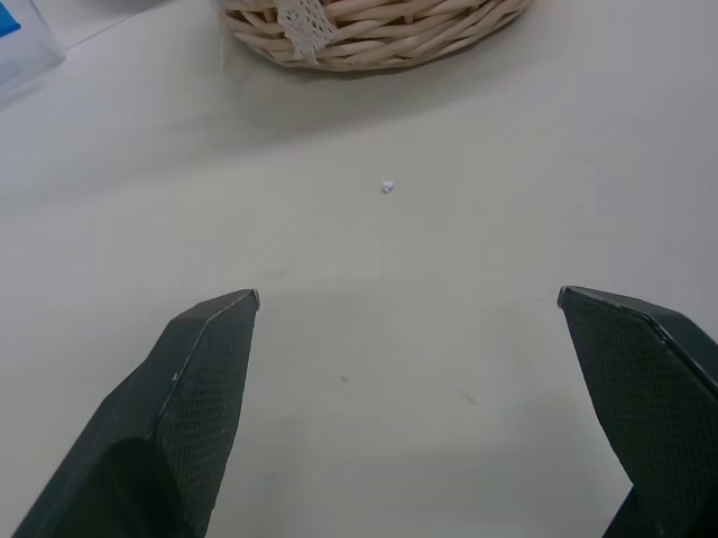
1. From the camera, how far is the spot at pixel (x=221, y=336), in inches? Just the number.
3.1
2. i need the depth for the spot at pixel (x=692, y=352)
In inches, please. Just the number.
2.5
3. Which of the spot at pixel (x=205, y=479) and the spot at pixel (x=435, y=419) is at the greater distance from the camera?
spot at pixel (x=435, y=419)
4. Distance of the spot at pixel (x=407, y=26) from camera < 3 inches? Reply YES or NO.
NO.
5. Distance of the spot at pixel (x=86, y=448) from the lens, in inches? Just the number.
2.2
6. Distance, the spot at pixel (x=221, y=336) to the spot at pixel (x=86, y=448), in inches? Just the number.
1.1
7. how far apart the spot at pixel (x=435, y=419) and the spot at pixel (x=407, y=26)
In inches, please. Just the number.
6.8
